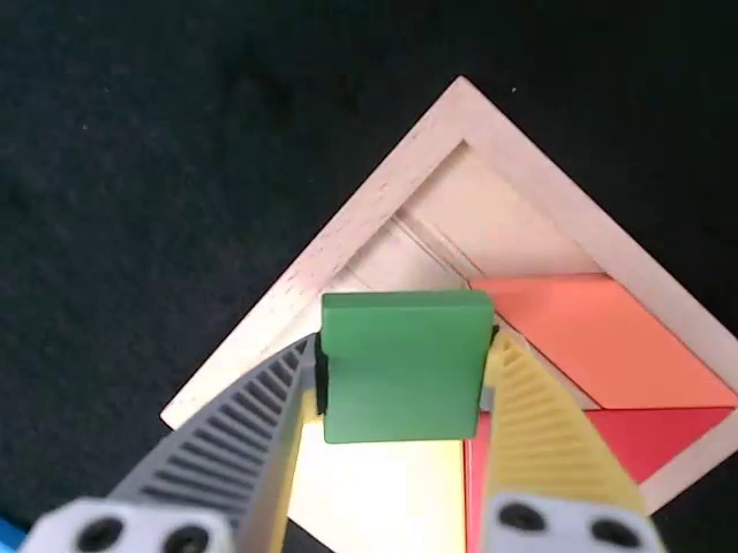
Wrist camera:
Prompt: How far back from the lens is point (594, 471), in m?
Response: 0.083 m

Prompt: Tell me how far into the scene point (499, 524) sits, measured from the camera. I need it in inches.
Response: 2.8 in

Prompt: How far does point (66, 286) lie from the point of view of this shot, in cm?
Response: 14.2 cm

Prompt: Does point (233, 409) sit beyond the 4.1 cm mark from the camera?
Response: yes

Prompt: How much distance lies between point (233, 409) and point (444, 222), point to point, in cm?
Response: 6.4 cm

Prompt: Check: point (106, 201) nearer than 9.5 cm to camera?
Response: no

